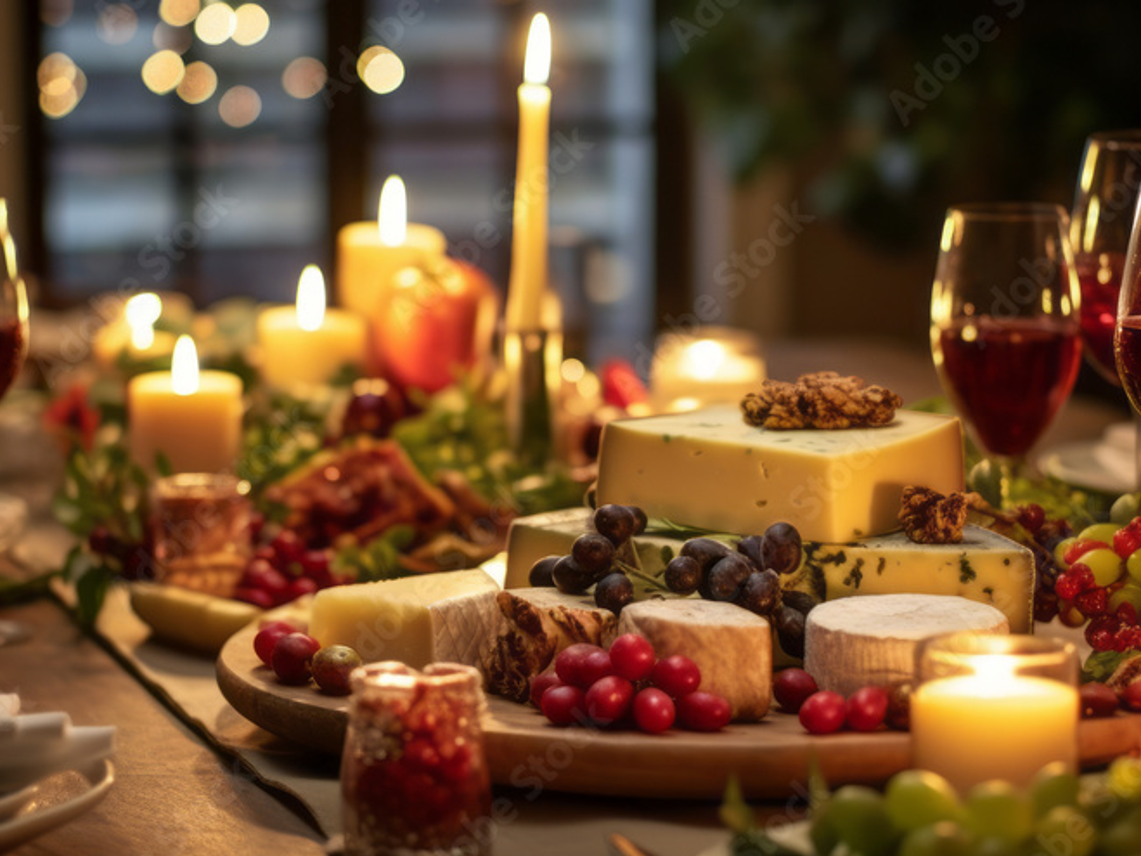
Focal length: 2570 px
<question>how far is it the wedge of cheese located at (831,564) to the blue-veined cheese located at (778,470)
Report lengths in inches. Format: JSON</question>
<answer>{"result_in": 1.9}</answer>
<question>What distance is the blue-veined cheese located at (778,470) from the camera at? Report lengths in inches. Format: JSON</question>
<answer>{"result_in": 41.0}</answer>
<question>What distance is the lit candle located at (532,184) from the camera at? Report lengths in inches. Format: JSON</question>
<answer>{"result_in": 51.6}</answer>
